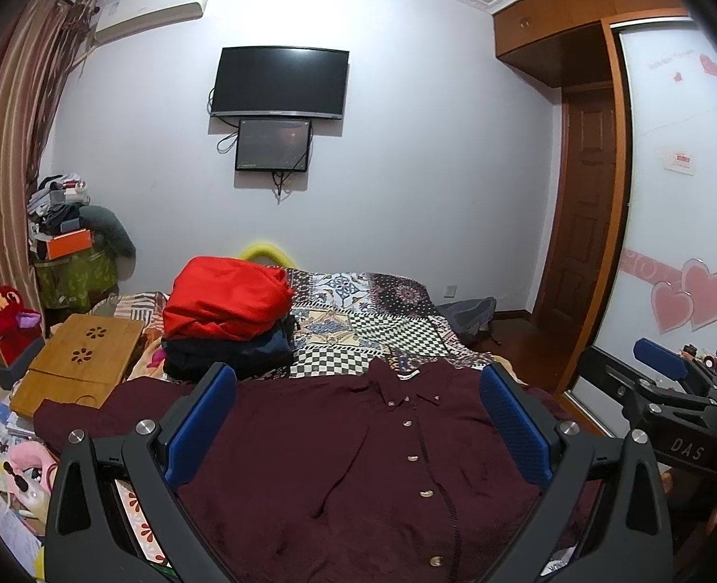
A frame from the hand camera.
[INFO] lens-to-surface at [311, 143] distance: 143 centimetres.
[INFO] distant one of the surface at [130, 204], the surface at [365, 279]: The surface at [130, 204].
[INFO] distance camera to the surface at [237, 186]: 143 centimetres.
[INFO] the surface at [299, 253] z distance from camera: 166 centimetres.
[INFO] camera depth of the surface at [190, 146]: 127 centimetres.
